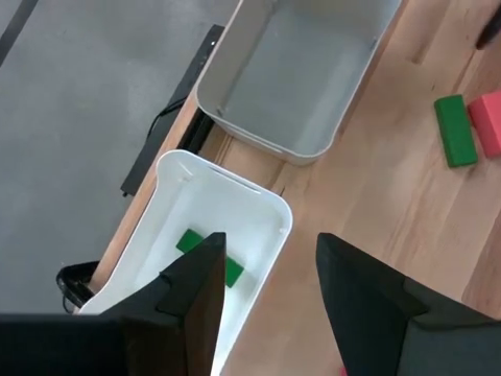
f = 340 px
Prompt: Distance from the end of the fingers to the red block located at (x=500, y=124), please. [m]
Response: 0.335 m

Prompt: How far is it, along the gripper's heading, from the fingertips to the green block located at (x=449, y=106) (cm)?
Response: 26.6 cm

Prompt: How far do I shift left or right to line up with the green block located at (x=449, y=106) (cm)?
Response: right 20.2 cm

